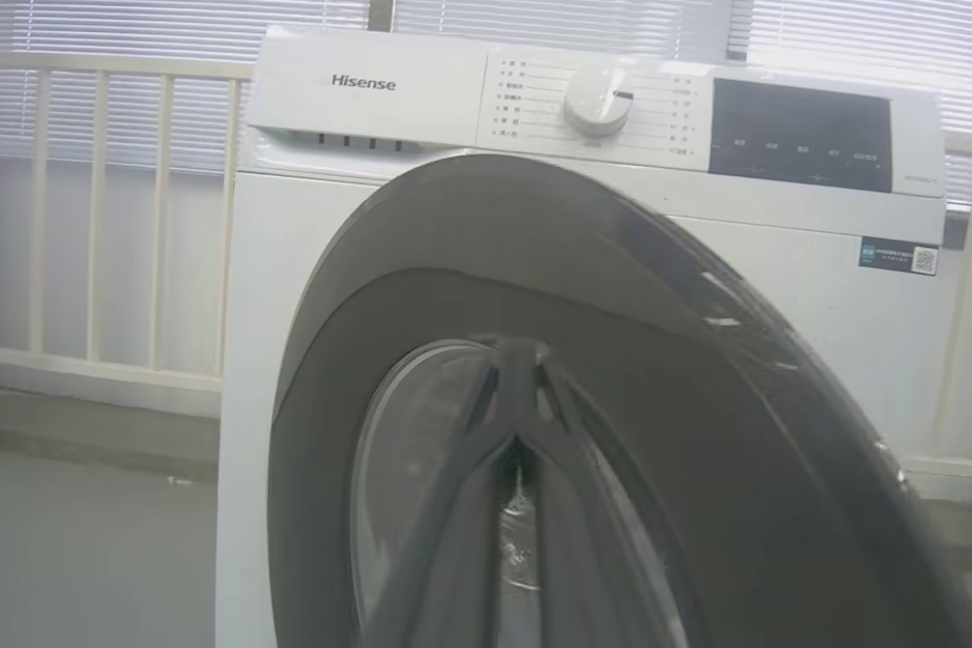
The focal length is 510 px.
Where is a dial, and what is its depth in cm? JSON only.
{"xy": [598, 96], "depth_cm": 41.5}
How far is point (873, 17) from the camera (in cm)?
129.9
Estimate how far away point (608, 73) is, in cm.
41.7
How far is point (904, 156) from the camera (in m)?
0.418
